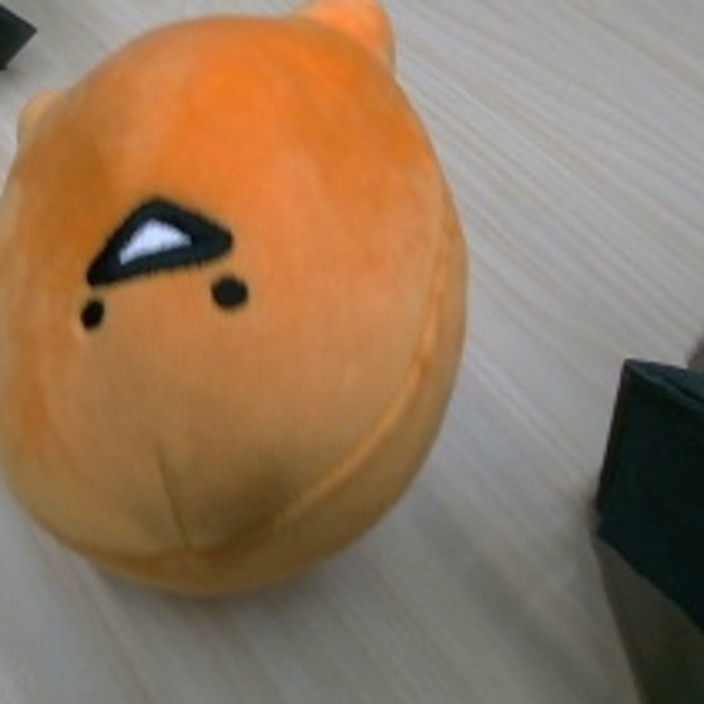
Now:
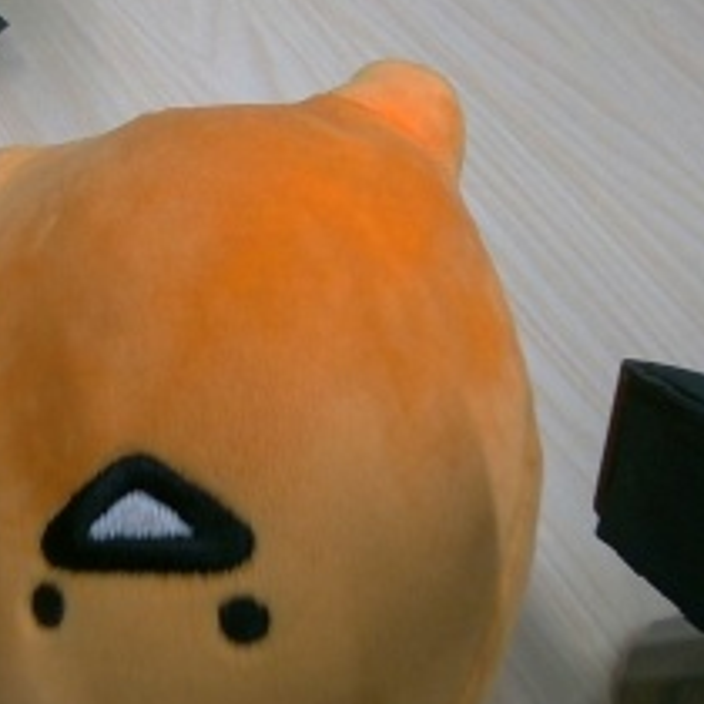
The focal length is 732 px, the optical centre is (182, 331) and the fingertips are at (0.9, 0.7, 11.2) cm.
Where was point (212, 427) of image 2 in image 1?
[199, 169]
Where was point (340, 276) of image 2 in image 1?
[285, 83]
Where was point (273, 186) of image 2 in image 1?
[236, 38]
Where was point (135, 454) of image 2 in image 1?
[148, 199]
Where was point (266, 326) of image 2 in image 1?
[233, 109]
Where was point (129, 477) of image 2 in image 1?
[145, 214]
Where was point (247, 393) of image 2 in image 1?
[222, 146]
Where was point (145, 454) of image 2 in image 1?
[155, 195]
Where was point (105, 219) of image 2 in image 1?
[119, 75]
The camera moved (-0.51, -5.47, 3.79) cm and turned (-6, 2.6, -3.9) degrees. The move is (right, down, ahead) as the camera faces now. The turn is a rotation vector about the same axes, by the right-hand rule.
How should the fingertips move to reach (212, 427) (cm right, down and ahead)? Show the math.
Match in image 1: (199, 169)
Lens distortion: small
Corrected for the turn = (199, 169) rotated by (6, -2.6, 3.9) degrees = (180, 87)
Disparity in y = 87 - 427 = -340 px
Pixels from centre = 87 - 331 = -244 px
Depth = (focal length × move down - pixels from centre × move ahead) / disparity = (732 × (-5.47) - (-244) × 3.79) / (-340) = (-4004.04 - (-924.76)) / (-340) = -3079.28 / (-340) = 9.1 cm
Right of the camera = (x - centre x) × depth / focal length = (212 - 182) × 9.1 / 732 = 0.4 cm
Down from the camera = (y - centre y) × depth / focal length = (427 - 331) × 9.1 / 732 = 1.2 cm
From the fingertips = (right, down, depth) - fingertips = (0.4, 1.2, 9.1) - (0.9, 0.7, 11.2) = (-0.5, 0.5, -2.1) cm
If I closed now, would that point be between the fingertips? yes
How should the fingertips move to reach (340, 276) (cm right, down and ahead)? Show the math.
Match in image 1: (285, 83)
Lens distortion: small
Corrected for the turn = (285, 83) rotated by (6, -2.6, 3.9) degrees = (275, 3)
Disparity in y = 3 - 276 = -273 px
Pixels from centre = 3 - 331 = -328 px
Depth = (focal length × move down - pixels from centre × move ahead) / disparity = (732 × (-5.47) - (-328) × 3.79) / (-273) = (-4004.04 - (-1243.12)) / (-273) = -2760.92 / (-273) = 10.1 cm
Right of the camera = (x - centre x) × depth / focal length = (340 - 182) × 10.1 / 732 = 2.2 cm
Down from the camera = (y - centre y) × depth / focal length = (276 - 331) × 10.1 / 732 = -0.8 cm
From the fingertips = (right, down, depth) - fingertips = (2.2, -0.8, 10.1) - (0.9, 0.7, 11.2) = (1.3, -1.5, -1.1) cm
If I closed now, would that point be between the fingertips? maybe
